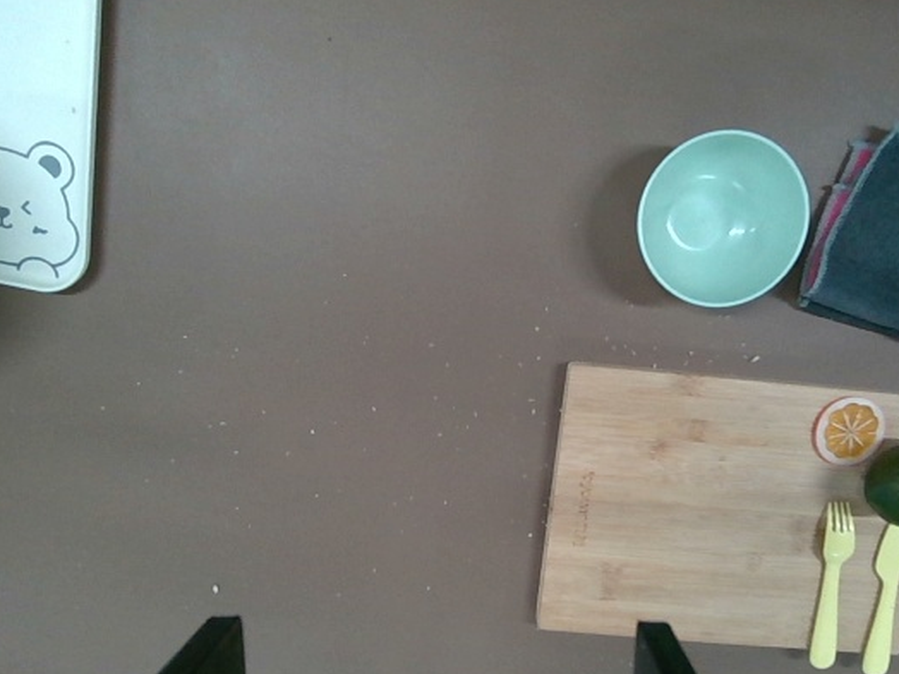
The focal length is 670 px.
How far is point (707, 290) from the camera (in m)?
0.483
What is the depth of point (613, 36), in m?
0.478
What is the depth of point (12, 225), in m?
0.506
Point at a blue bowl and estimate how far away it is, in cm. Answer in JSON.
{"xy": [723, 211], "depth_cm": 49.3}
